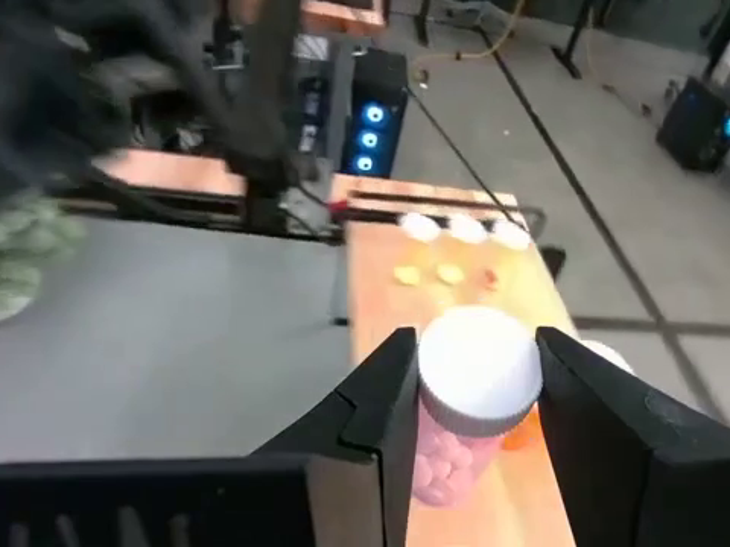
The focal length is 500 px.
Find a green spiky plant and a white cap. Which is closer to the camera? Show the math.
Green spiky plant: pixel (23, 233), depth ≈ 42.4 cm
White cap: pixel (479, 365), depth ≈ 9.8 cm
Comparison: 9.8 < 42.4
Closer: white cap
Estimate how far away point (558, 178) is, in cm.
264.5
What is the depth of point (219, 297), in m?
0.561
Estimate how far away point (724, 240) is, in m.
2.554
